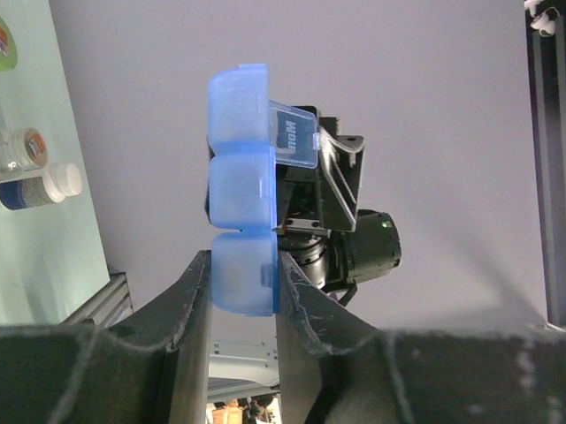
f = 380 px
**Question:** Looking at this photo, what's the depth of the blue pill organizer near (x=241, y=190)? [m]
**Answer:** roughly 0.124 metres

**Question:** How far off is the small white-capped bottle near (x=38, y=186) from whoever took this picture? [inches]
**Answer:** roughly 16.2 inches

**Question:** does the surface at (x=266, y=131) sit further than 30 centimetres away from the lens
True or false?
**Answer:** false

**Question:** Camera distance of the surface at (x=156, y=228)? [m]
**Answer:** roughly 0.792 metres

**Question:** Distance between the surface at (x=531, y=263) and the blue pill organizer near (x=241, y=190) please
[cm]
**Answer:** roughly 97.6 centimetres

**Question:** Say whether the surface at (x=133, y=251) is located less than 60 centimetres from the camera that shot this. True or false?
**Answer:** false

